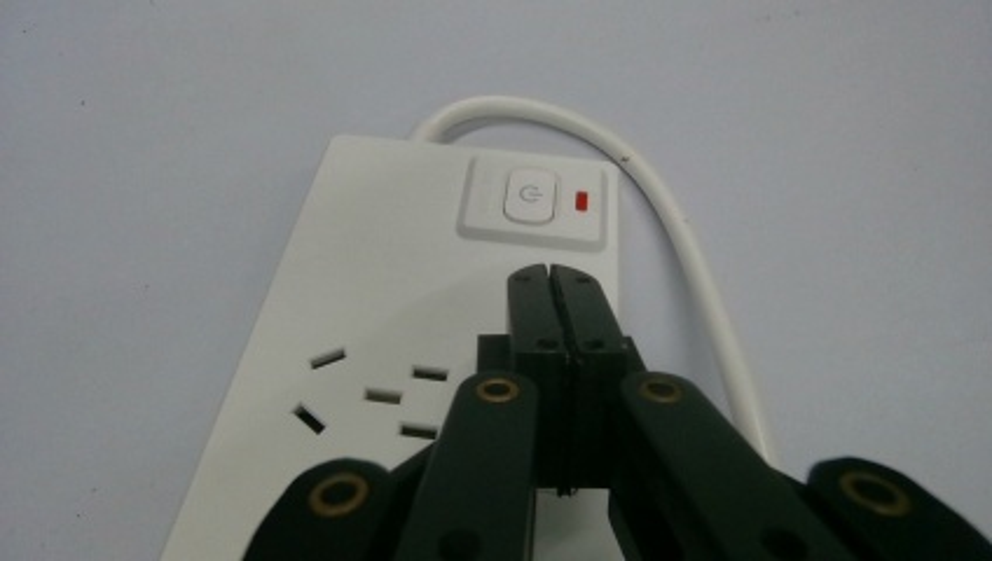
Query: Can you estimate how wide the power button located at x=532, y=183 actually is? Tell me briefly.
Result: Looks like 1.3 cm.
Query: Report the depth value at the power button located at x=532, y=183. Tell me briefly.
Result: 13.8 cm.
Query: depth of the red indicator located at x=581, y=192
Tell me briefly.
Result: Maybe 13.8 cm.
Query: How far apart, point to point, are the power button located at x=532, y=183 and the red indicator located at x=581, y=192? Tell me briefly.
Result: Around 1.4 cm.
